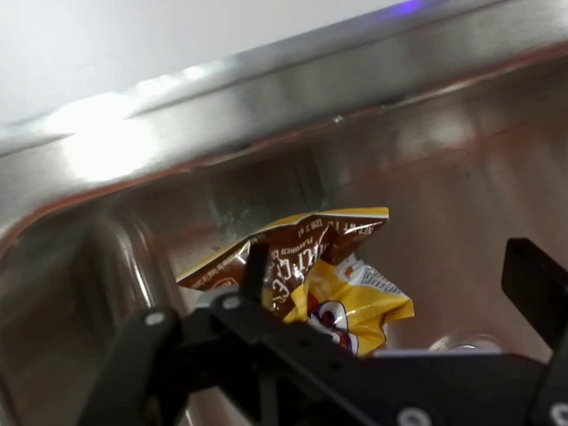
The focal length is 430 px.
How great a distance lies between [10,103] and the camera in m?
0.286

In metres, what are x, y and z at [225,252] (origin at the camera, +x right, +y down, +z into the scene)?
(-0.031, 0.022, 0.236)

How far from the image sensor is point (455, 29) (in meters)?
0.158

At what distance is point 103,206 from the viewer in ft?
0.703

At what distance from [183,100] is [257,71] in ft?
0.098

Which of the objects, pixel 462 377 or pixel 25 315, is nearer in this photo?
pixel 462 377

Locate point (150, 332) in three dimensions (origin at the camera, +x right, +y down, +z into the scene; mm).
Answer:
(-32, 29, 106)

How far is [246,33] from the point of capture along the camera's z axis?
27.7cm

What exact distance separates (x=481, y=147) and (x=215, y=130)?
0.188 meters

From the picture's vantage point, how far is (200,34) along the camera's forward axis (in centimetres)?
27.8

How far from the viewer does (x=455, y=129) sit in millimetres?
272

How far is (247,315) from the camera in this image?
109 mm

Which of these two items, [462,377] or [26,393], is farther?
[26,393]

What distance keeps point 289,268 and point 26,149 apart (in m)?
0.124

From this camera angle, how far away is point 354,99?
6.40 inches

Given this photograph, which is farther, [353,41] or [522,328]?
[522,328]

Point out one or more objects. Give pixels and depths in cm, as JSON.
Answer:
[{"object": "rectangular stainless-steel sink", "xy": [278, 98], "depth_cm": 16.3}]

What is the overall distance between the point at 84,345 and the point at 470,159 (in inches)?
9.91
